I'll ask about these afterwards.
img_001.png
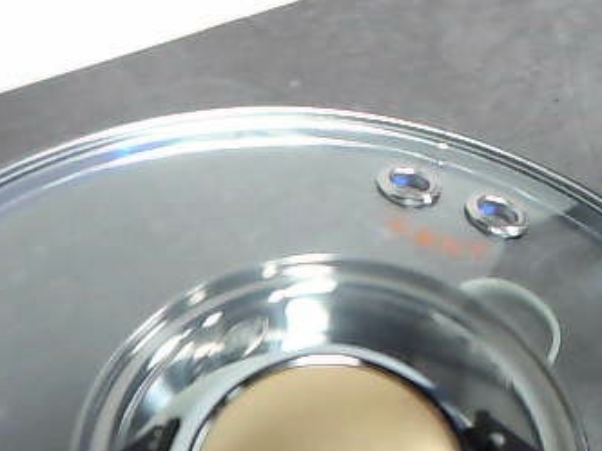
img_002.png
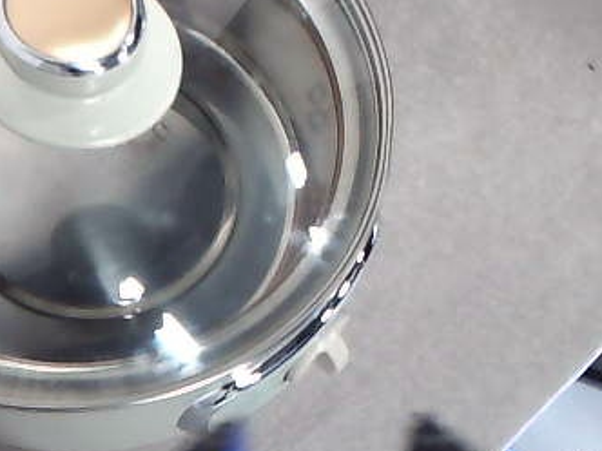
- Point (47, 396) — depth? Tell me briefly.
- Approximately 0.278 m.
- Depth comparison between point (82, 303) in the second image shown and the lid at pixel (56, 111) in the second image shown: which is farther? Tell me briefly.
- Point (82, 303) in the second image shown, I'd say.
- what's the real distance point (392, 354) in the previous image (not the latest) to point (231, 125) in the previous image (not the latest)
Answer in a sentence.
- I'd say 0.077 m.
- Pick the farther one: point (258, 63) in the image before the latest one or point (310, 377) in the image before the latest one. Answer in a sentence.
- Point (258, 63) in the image before the latest one is further.
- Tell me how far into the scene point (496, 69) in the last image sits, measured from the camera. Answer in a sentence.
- It's about 0.523 m away.
